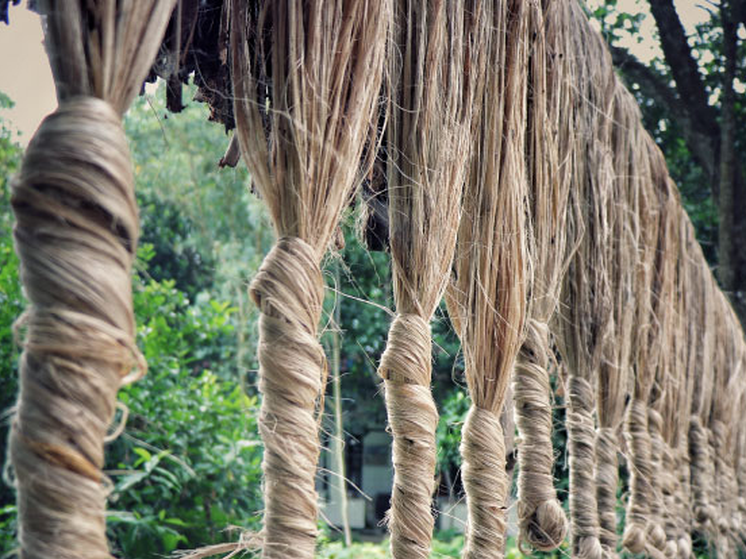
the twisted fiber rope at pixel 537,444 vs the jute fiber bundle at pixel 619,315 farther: The jute fiber bundle.
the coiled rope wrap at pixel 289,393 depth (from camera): 1.86 meters.
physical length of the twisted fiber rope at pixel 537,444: 0.47 meters.
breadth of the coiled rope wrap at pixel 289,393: 0.09 meters.
